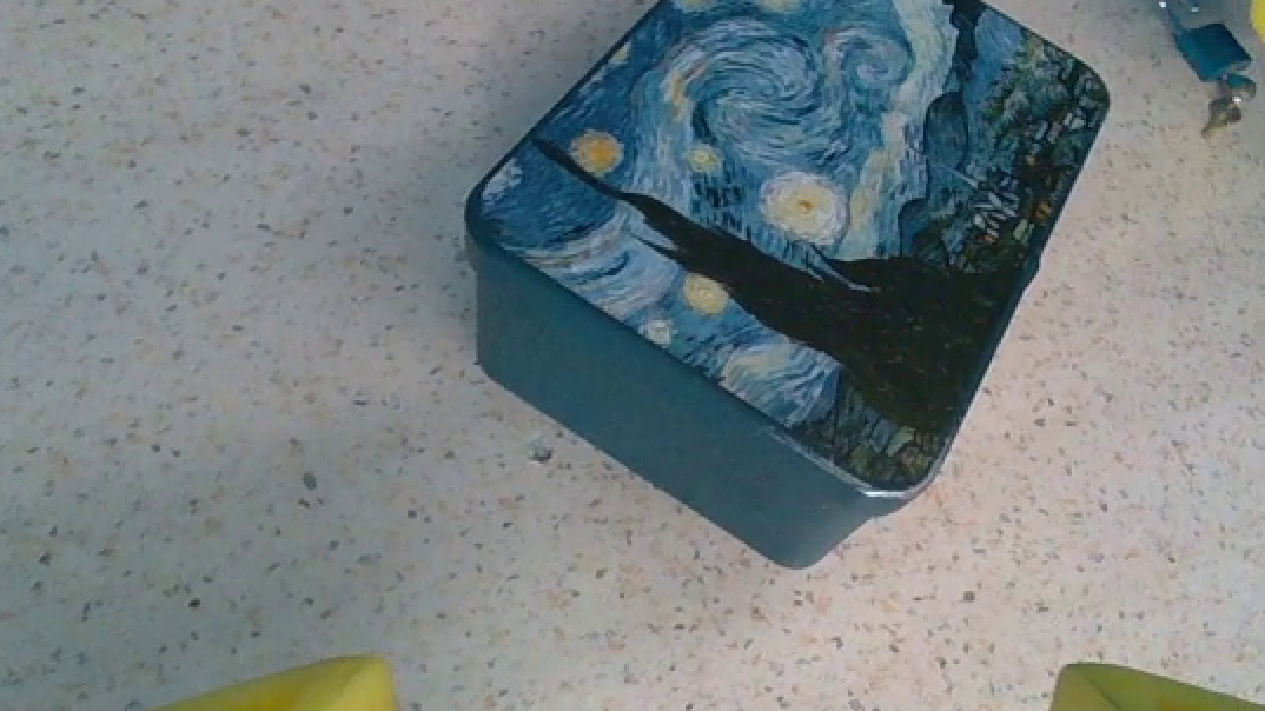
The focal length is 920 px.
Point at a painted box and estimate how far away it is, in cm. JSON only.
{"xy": [792, 241], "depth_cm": 23.2}
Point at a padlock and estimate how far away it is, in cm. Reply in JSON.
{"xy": [1209, 43], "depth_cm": 42.0}
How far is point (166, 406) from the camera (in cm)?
25.4
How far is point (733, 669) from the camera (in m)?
0.256
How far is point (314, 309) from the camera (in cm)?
27.7
